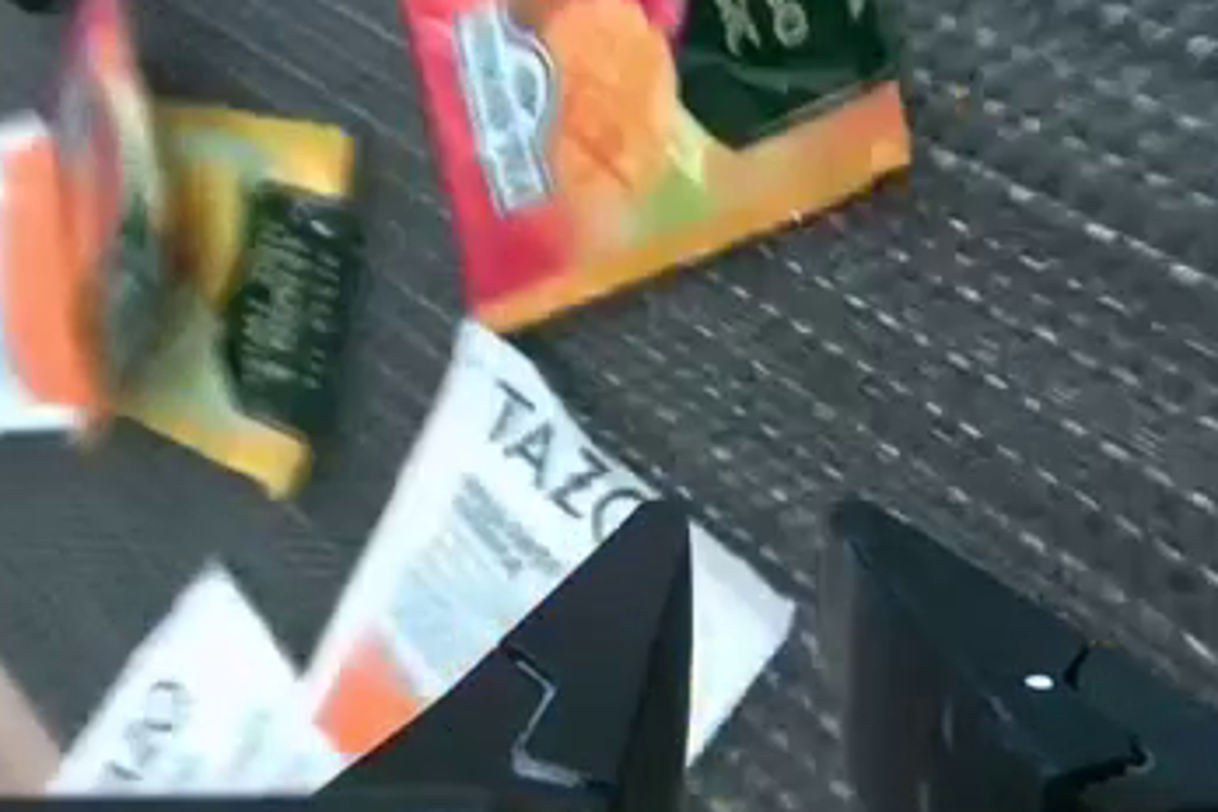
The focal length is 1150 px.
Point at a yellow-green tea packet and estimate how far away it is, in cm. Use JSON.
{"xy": [236, 386], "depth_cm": 21.0}
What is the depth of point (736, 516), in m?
0.157
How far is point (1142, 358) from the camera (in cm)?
12.8
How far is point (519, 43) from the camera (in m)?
0.174
